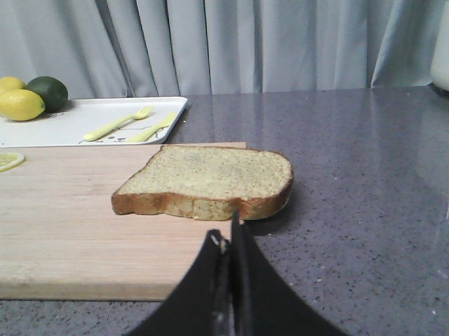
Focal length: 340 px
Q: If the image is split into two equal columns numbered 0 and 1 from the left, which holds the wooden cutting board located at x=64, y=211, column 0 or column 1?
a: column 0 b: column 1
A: a
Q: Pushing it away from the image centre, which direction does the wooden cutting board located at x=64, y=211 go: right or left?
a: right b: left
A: b
